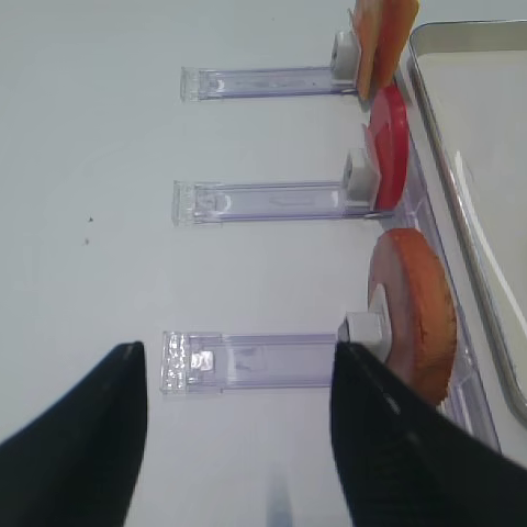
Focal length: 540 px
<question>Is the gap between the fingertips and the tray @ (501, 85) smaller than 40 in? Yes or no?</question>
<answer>Yes.</answer>
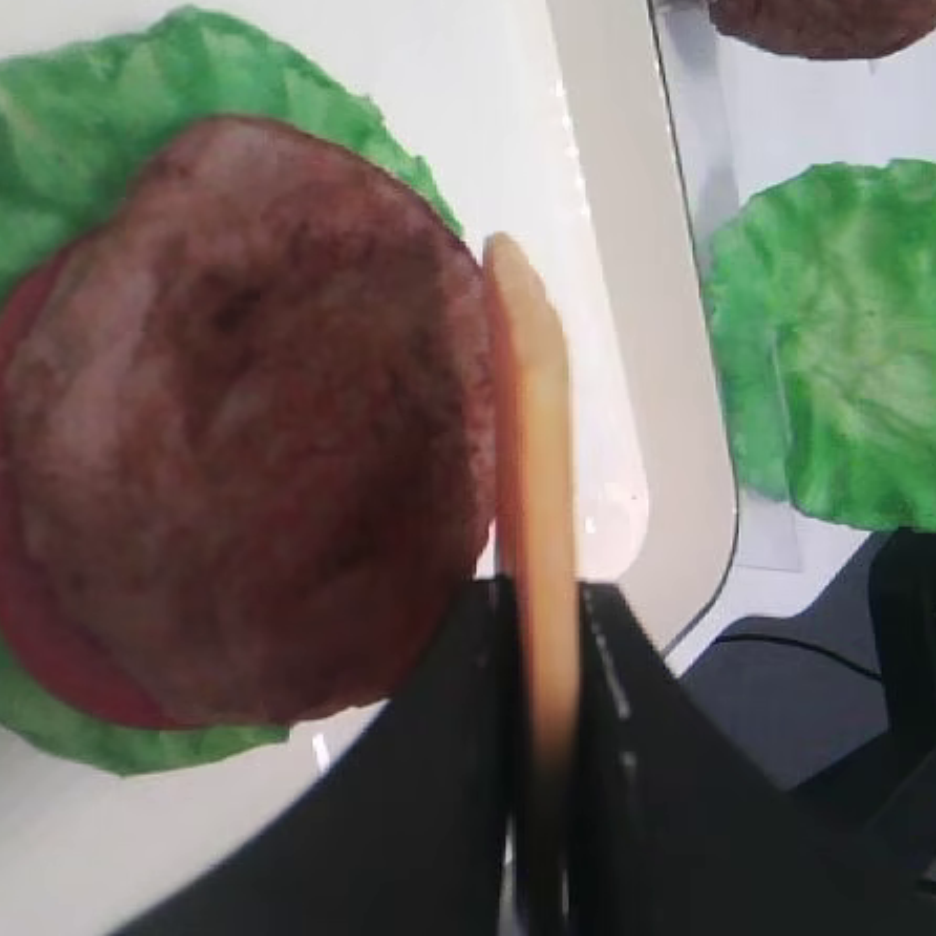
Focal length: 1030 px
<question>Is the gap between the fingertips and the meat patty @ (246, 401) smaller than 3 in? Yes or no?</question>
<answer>Yes.</answer>
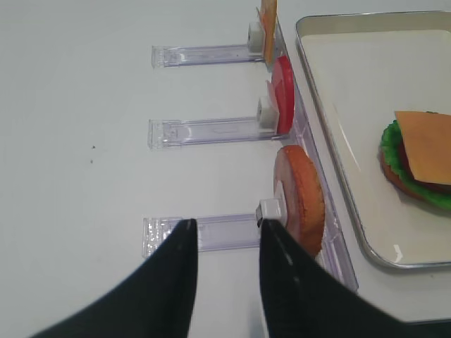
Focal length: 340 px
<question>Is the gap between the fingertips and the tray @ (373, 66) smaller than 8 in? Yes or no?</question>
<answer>No.</answer>
